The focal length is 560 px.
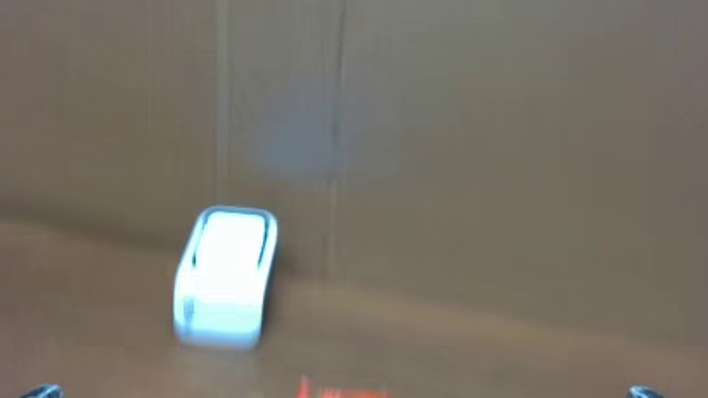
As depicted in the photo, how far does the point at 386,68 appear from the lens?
1.990 feet

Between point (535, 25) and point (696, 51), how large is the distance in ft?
0.488

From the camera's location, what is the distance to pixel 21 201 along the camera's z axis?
78.4 cm

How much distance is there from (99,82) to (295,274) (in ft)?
1.121

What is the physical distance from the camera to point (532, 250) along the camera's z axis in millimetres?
633

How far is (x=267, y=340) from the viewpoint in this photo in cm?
56.7

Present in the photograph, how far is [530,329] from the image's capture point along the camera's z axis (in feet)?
2.048

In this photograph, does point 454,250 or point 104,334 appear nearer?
point 104,334

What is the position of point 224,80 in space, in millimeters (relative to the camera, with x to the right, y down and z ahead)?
(-151, -138, 654)

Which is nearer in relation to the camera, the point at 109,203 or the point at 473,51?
the point at 473,51

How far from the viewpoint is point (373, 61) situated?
607 mm

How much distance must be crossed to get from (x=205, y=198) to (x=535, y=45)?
42.5 centimetres

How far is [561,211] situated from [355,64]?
0.274 metres

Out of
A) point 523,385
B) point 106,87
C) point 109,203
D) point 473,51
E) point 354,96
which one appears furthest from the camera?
point 109,203

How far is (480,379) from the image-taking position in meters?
0.535

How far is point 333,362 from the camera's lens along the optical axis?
54.2cm

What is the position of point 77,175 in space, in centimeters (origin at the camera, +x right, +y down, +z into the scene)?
(-37.3, -3.1, 74.7)

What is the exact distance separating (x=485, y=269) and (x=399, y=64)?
25.3cm

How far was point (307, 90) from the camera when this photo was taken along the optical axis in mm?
635

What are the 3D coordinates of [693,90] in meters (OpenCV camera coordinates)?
(0.326, -0.104, 0.546)

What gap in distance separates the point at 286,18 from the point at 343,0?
67 mm

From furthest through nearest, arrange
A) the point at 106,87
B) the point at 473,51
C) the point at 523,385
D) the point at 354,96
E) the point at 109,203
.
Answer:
the point at 109,203
the point at 106,87
the point at 354,96
the point at 473,51
the point at 523,385
